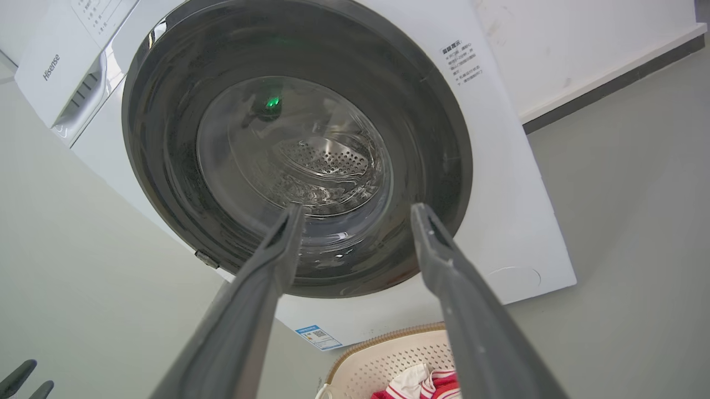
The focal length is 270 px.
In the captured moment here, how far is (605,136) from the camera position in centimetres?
73.7

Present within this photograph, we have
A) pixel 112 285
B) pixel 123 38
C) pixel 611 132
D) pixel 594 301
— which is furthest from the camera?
pixel 112 285

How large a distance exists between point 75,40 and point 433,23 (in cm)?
47.7

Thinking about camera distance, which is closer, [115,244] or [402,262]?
[402,262]

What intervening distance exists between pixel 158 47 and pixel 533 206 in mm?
545

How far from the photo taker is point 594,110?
0.841 meters

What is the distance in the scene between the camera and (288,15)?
27.1cm

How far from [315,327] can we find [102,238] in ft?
3.254

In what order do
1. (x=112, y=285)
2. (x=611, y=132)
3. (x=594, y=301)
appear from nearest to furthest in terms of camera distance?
(x=594, y=301) < (x=611, y=132) < (x=112, y=285)

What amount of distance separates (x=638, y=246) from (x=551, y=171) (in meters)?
0.317

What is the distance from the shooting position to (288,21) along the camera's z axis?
275 mm

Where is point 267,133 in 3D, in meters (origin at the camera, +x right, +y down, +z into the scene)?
(-0.134, -0.098, 0.431)

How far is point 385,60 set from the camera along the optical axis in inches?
11.27

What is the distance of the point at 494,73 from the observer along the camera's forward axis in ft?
1.027

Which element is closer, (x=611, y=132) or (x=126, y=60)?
(x=126, y=60)

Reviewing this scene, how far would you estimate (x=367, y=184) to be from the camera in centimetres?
45.9

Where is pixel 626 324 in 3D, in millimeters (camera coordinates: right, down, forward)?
(454, 216, 430)

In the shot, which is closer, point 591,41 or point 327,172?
point 327,172

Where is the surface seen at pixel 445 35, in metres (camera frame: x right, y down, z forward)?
(0.101, -0.175, 0.297)

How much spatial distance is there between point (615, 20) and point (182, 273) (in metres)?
1.842

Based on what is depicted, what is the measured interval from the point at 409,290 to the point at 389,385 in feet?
0.678

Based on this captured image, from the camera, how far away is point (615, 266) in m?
0.504

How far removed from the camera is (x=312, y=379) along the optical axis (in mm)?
740
